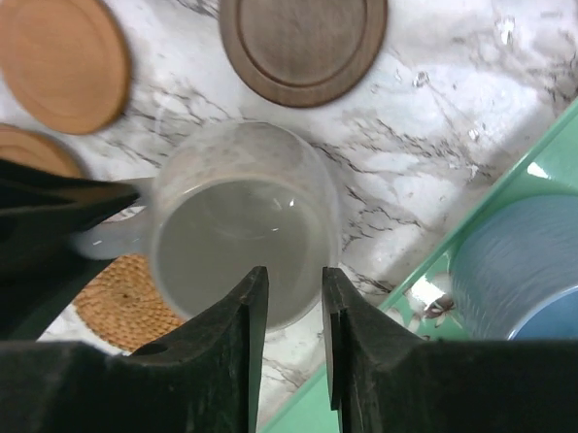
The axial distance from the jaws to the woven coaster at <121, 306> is 0.06 m.
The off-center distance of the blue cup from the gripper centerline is 0.10 m to the right.
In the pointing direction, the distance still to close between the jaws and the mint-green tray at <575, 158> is 0.07 m.
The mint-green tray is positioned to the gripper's right.
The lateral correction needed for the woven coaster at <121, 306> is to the left.
